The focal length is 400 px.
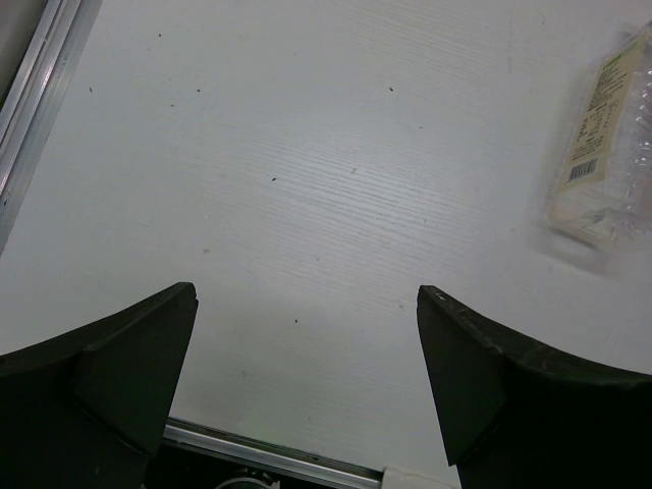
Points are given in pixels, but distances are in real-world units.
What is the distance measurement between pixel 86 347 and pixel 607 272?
1.348 ft

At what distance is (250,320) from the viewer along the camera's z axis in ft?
1.06

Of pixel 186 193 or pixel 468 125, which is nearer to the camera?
pixel 186 193

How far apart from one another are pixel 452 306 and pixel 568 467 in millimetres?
57

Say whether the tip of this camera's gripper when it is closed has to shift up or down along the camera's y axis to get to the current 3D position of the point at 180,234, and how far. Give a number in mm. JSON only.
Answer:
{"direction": "up", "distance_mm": 28}

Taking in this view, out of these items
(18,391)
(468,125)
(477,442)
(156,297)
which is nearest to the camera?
(18,391)

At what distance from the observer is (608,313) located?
13.81 inches

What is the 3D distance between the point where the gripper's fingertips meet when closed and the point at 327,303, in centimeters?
18.4

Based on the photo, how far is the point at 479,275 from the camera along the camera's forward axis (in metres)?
0.34

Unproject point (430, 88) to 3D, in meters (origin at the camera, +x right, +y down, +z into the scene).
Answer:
(0.101, -0.145, 0.360)

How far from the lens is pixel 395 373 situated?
1.080 feet

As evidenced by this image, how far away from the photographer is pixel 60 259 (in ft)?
1.04

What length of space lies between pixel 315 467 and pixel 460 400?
0.25 m

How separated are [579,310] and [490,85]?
0.22 meters

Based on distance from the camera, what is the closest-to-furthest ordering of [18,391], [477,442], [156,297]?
[18,391], [477,442], [156,297]

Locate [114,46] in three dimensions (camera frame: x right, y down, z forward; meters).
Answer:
(-0.175, -0.174, 0.340)

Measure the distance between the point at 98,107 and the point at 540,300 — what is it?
16.27 inches

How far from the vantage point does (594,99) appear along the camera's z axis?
13.96 inches

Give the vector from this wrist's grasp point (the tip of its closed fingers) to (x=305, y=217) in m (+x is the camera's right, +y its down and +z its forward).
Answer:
(-0.006, -0.043, 0.188)

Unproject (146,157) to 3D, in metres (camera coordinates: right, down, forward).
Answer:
(-0.144, -0.076, 0.332)

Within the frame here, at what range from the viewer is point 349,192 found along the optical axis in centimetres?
34.3

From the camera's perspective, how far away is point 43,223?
0.32 m

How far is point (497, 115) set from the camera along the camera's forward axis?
1.189 feet

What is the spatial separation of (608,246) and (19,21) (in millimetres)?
556

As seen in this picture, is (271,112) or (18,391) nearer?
(18,391)

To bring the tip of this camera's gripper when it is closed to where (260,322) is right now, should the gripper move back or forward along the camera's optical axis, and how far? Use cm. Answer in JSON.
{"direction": "forward", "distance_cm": 17.5}

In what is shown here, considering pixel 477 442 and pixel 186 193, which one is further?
pixel 186 193
